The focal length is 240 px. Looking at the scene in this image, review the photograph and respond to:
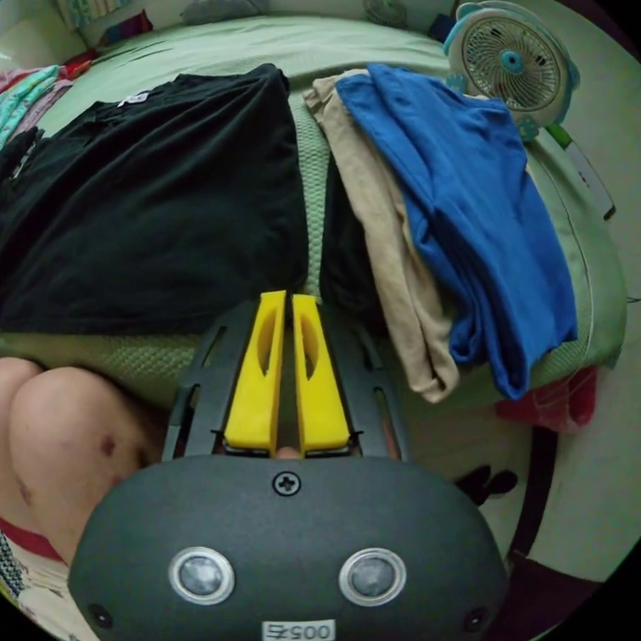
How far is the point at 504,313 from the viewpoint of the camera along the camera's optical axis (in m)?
0.106

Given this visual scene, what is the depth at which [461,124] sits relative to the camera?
0.674ft

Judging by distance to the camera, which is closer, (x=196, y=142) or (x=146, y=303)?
(x=146, y=303)

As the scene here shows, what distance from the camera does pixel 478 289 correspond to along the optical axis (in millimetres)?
116

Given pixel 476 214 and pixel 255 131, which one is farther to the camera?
pixel 255 131

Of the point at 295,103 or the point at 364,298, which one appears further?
the point at 295,103

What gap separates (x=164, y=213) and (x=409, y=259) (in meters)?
0.241

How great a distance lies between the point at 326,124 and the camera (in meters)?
0.213

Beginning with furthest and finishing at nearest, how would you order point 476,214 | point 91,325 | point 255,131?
point 255,131 → point 91,325 → point 476,214

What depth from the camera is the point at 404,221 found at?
0.158 metres

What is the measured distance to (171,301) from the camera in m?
0.184

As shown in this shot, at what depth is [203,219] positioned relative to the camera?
7.96 inches

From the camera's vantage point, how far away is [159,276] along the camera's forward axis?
18.6 centimetres

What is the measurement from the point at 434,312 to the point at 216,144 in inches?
11.67

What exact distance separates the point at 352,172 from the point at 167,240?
7.31 inches

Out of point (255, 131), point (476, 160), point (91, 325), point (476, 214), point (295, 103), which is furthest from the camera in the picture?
point (295, 103)

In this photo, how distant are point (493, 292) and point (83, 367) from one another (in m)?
0.366

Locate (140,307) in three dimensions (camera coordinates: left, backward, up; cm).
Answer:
(16.4, -18.0, 1.0)

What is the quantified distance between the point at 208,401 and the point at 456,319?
0.140 meters

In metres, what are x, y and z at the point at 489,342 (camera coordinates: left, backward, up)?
(-0.091, -0.112, -0.012)

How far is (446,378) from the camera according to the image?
0.127m

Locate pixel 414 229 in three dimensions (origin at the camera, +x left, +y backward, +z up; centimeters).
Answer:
(-6.2, -14.5, 5.8)

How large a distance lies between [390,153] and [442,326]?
0.441 ft
